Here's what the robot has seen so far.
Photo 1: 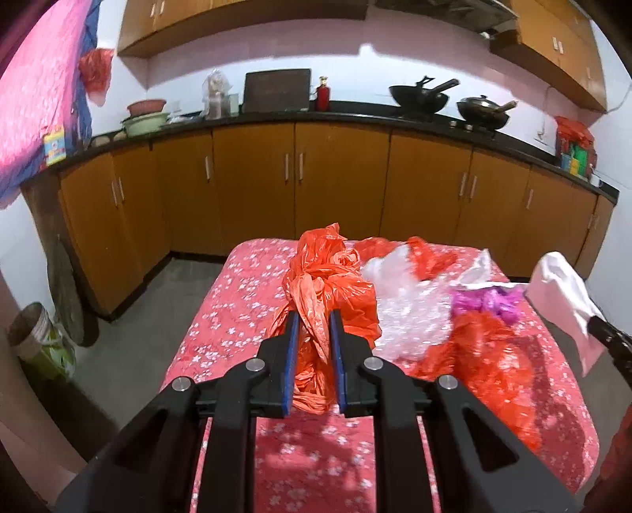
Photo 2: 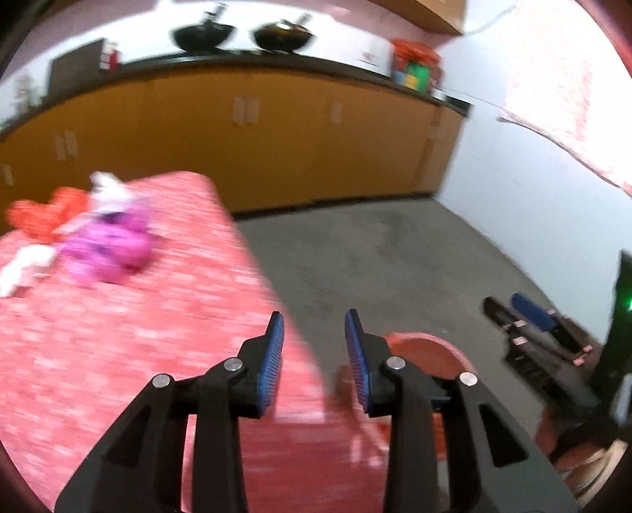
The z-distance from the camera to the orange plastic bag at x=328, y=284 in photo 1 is 13.0cm.
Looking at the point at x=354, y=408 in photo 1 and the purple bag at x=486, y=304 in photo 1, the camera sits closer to the point at x=354, y=408 in photo 1.
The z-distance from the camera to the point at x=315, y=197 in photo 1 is 100.6cm.
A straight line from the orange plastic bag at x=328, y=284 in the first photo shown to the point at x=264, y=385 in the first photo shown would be 7.1cm long.
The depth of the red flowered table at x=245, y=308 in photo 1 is 31.7cm.
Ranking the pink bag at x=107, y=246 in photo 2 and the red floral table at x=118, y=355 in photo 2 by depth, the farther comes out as the pink bag.
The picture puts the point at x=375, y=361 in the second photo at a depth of 7.9cm.
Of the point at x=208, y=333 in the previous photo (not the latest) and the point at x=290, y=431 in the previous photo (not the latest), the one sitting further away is the point at x=208, y=333 in the previous photo (not the latest).
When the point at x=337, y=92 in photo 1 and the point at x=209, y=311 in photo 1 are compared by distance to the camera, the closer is the point at x=209, y=311 in photo 1.
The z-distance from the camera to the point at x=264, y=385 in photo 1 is 6.8cm.
